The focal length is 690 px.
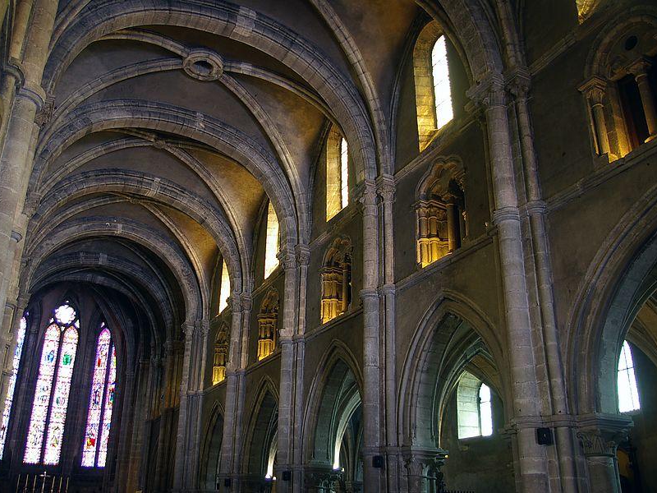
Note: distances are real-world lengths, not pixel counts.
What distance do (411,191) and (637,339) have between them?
573 cm

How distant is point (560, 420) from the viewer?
9.54m

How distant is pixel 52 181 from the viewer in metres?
20.8

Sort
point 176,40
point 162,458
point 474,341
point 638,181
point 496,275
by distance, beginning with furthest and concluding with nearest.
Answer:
1. point 162,458
2. point 176,40
3. point 474,341
4. point 496,275
5. point 638,181

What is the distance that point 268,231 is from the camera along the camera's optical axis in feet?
75.4

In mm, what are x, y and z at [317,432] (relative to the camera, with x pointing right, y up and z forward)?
(-274, -4609, 17112)

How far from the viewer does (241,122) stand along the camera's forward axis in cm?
2019

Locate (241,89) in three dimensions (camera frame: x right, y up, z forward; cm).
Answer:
(-240, 430, 1899)

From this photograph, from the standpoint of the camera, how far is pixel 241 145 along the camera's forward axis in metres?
20.3

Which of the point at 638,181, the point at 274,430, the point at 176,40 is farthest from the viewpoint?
the point at 274,430

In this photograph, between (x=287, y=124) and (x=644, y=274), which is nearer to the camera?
(x=644, y=274)

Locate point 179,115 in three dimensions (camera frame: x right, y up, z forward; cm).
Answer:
(-426, 374, 1975)

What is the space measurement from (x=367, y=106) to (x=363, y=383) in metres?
6.67

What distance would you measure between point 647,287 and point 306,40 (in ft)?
32.9

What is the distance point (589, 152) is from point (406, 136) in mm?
5917

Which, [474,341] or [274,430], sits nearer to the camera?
[474,341]

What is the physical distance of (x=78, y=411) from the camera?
3763cm

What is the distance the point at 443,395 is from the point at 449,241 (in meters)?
3.34

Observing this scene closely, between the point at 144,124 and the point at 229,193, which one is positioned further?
the point at 229,193

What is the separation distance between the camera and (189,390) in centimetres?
2624

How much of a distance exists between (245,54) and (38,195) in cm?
638

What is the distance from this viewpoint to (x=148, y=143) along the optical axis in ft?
71.0

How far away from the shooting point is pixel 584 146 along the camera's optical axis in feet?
34.5
